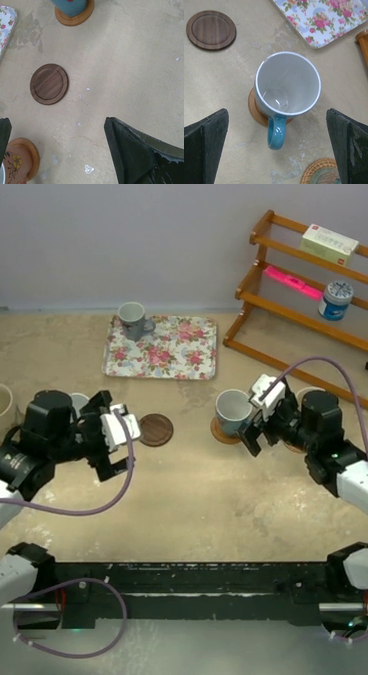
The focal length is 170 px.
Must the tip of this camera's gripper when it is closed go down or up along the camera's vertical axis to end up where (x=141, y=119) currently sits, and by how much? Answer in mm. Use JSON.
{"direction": "down", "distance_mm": 23}

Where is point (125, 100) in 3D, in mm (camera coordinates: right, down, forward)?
(61, 15, 317)

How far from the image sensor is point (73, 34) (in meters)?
0.360

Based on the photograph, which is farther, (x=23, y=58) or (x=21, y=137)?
(x=23, y=58)

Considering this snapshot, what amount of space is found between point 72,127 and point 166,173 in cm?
27.0

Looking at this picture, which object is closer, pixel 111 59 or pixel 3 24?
pixel 111 59

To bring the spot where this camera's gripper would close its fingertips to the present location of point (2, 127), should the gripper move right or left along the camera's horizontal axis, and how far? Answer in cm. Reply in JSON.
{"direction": "left", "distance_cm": 4.0}

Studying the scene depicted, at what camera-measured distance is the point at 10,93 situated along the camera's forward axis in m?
0.365

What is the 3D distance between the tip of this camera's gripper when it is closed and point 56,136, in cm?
19.9

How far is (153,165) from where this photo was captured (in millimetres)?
76

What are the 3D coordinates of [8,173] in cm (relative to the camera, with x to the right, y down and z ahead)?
(-12.4, 12.1, 22.6)

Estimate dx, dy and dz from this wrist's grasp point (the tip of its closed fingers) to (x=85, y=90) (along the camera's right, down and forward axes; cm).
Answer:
(1.6, -2.8, 18.9)

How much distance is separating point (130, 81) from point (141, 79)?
1.9 centimetres

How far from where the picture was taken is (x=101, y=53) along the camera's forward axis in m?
0.341

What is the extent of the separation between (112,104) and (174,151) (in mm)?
242

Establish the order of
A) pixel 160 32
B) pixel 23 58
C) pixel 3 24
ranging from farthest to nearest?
pixel 3 24, pixel 23 58, pixel 160 32

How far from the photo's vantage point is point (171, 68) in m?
0.313

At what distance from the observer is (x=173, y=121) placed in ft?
0.978

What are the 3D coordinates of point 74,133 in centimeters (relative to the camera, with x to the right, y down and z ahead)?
(-3.5, 8.3, 32.3)

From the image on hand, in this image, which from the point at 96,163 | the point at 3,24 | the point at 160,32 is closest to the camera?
the point at 96,163

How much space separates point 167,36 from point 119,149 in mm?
274

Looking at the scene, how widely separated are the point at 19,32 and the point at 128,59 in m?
0.271

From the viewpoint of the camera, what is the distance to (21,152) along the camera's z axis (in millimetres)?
293

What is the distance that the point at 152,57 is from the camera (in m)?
0.322

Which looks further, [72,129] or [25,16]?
[25,16]

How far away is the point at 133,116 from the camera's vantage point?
1.016 feet

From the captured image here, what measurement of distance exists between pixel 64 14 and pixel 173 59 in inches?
9.43
